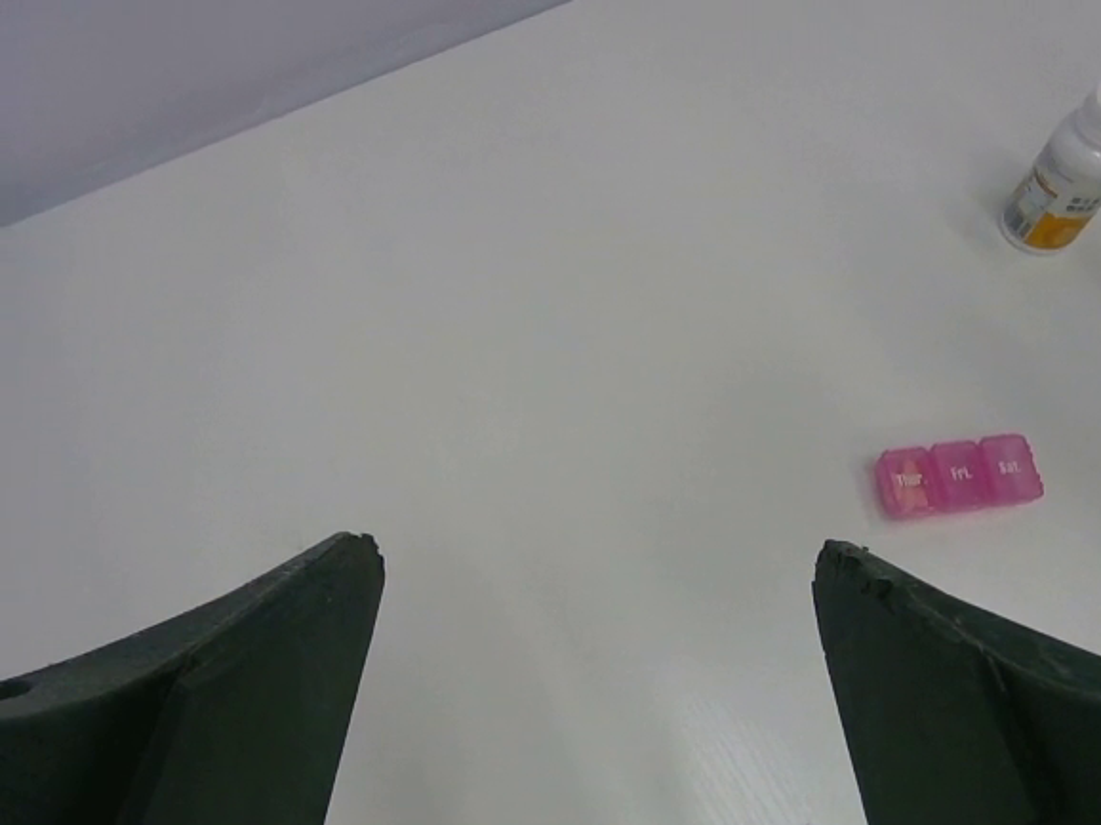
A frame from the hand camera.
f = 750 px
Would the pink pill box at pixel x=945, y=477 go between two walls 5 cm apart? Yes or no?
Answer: Yes
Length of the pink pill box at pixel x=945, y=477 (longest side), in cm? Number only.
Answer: 8.8
